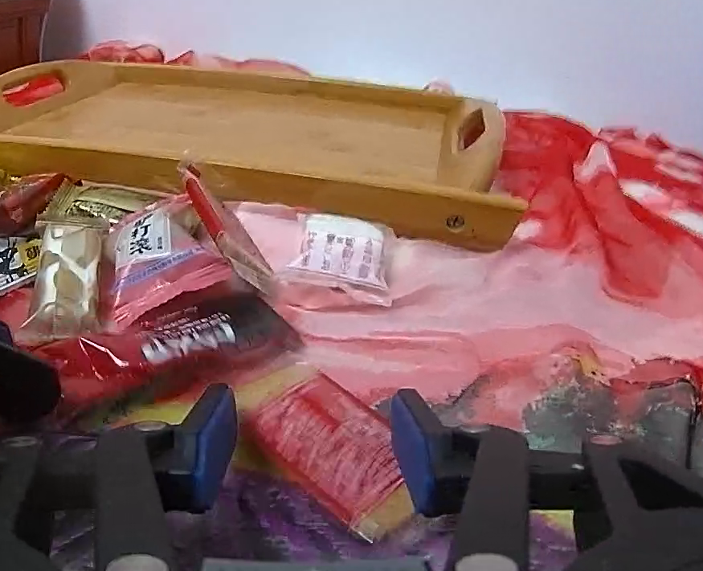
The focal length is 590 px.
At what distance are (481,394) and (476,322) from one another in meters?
0.040

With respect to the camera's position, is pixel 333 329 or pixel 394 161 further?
pixel 394 161

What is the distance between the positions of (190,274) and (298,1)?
23.89 inches

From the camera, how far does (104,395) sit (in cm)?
16.9

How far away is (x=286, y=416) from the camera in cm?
17.9

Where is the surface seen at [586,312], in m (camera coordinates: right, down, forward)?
(0.101, 0.012, 0.243)

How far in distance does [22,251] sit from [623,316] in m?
0.261

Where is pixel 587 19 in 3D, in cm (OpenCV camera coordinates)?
(29.2, -31.7, 63.8)

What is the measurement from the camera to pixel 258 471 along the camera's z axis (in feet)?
0.550

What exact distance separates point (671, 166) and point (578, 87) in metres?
0.191

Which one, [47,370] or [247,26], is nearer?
[47,370]

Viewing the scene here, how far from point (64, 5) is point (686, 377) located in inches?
36.30

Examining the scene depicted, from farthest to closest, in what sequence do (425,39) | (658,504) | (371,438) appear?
(425,39), (371,438), (658,504)

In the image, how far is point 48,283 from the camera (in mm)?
206

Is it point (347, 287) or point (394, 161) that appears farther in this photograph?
point (394, 161)

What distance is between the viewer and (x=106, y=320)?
0.208 m

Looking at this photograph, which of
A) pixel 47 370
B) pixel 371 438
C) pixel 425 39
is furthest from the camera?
pixel 425 39

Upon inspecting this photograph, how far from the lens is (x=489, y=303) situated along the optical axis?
0.241m

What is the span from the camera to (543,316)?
0.780 ft

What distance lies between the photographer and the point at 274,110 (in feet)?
1.491

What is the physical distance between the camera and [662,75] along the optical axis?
0.644 meters

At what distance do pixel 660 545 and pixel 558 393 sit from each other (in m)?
0.143

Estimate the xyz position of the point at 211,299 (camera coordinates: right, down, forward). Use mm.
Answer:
(-51, 5, 215)
